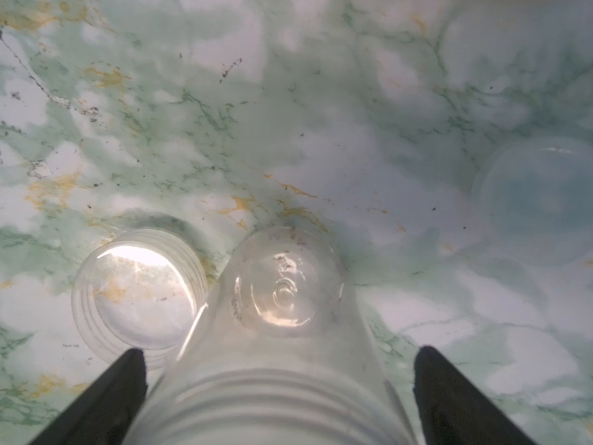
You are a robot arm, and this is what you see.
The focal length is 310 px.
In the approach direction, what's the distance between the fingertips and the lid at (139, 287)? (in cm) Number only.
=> 6.7
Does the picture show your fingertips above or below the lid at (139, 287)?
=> below
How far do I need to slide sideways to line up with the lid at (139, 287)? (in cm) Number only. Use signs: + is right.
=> -7.3
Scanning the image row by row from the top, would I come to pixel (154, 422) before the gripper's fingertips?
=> no
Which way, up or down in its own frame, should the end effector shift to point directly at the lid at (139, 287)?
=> down
